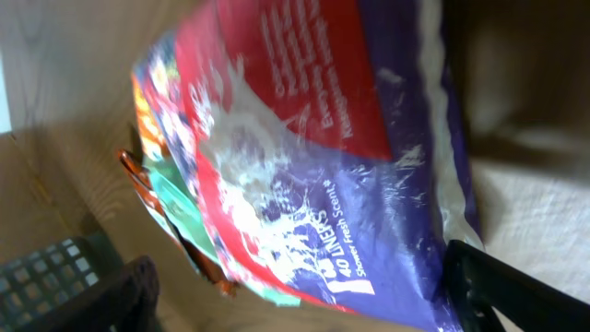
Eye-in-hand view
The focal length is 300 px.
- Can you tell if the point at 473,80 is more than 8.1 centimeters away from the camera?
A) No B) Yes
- B
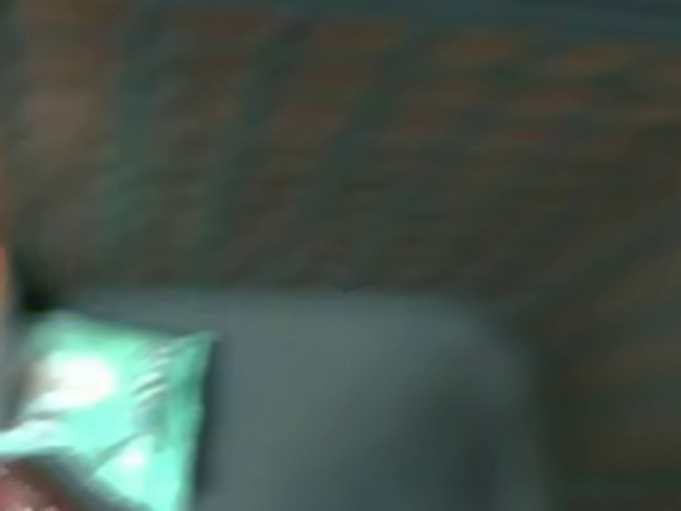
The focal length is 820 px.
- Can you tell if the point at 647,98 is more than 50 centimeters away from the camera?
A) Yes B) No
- B
